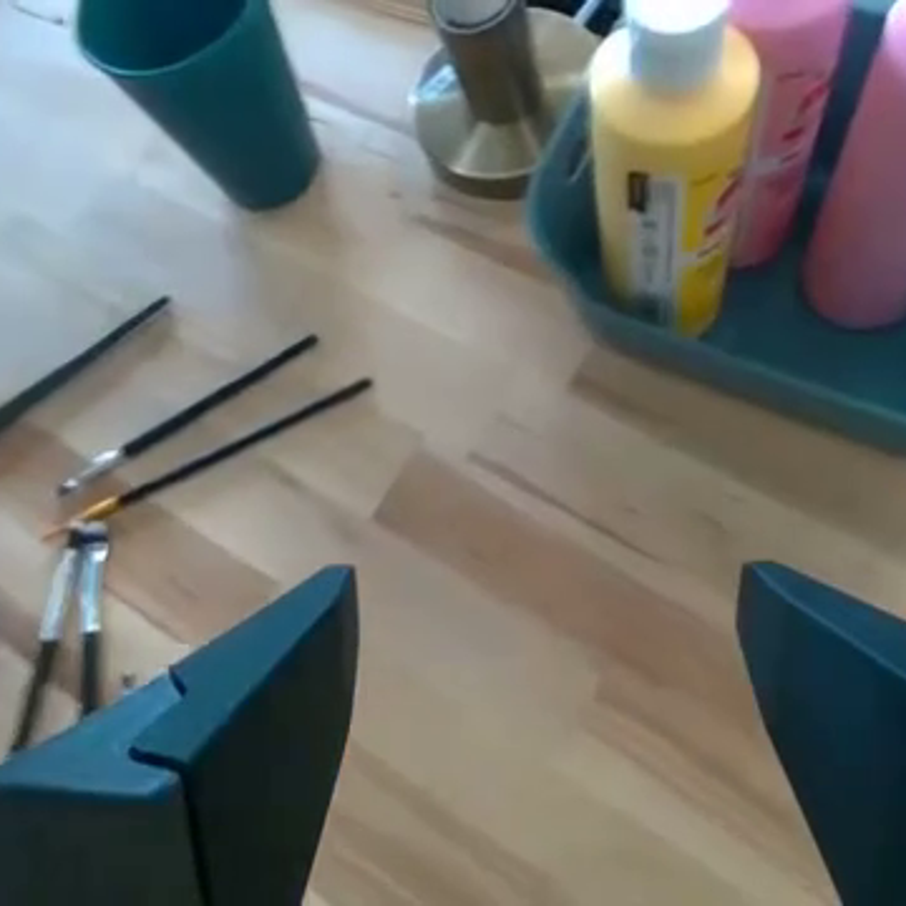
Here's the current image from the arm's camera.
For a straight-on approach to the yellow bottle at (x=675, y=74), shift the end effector 4.1cm right and 7.4cm up.
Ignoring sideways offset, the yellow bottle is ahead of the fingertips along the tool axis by 14.9cm.
